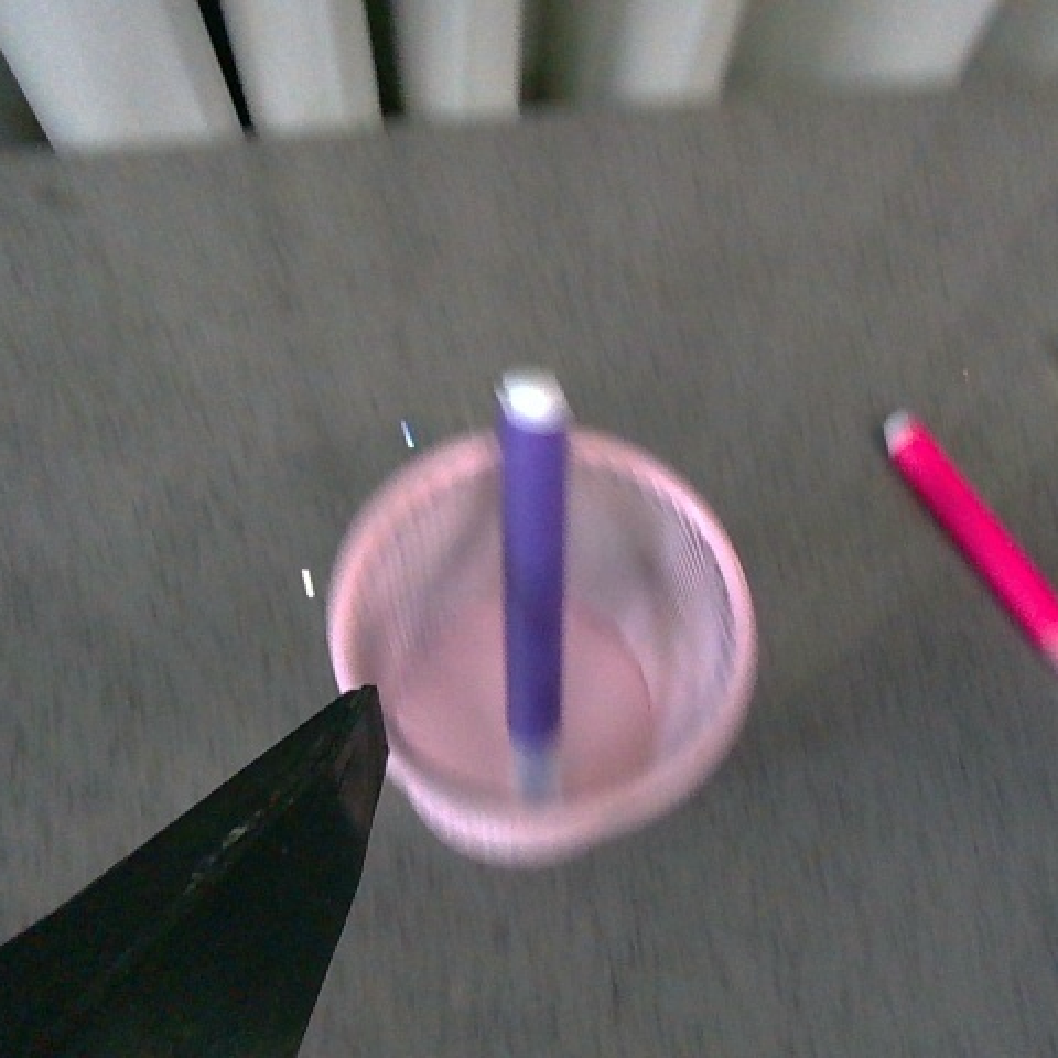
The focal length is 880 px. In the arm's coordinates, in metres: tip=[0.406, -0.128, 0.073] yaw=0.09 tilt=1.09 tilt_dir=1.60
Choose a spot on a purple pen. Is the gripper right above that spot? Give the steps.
Purple pen: pixel (532, 397)
Spot straight below the gripper: (590, 942)
Error right in the image ≈ -0.028 m
Error up in the image ≈ 0.089 m
Image right, in the arm's axes = (cos(yaw), sin(yaw)) = (cos(0.09), sin(0.09)) = (0.996, 0.090)
Image up, in the arm's axes = (-sin(yaw), cos(yaw)) = (-0.090, 0.996)
Move = error right × image right + error up × image up = -0.028 × (0.996, 0.090) + 0.089 × (-0.090, 0.996) = (-0.036, 0.086) m
Target = tip + move = (0.406, -0.128) + (-0.036, 0.086) = (0.370, -0.042) m
Length of the move = √((-0.036)² + 0.086²) = 0.093 m
Lined up (within 0.02 m)? 0.093 ≥ 0.02, so no
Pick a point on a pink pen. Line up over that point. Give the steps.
Pink pen: pixel (1017, 583)
Spot straight below the gripper: (590, 942)
Error right in the image ≈ 0.152 m
Error up in the image ≈ 0.127 m
Image right, in the arm's axes = (cos(yaw), sin(yaw)) = (cos(0.09), sin(0.09)) = (0.996, 0.090)
Image up, in the arm's axes = (-sin(yaw), cos(yaw)) = (-0.090, 0.996)
Move = error right × image right + error up × image up = 0.152 × (0.996, 0.090) + 0.127 × (-0.090, 0.996) = (0.140, 0.140) m
Target = tip + move = (0.406, -0.128) + (0.140, 0.140) = (0.546, 0.012) m
Length of the move = √(0.140² + 0.140²) = 0.198 m
Lined up already (within 0.02 m)? 0.198 ≥ 0.02, so no
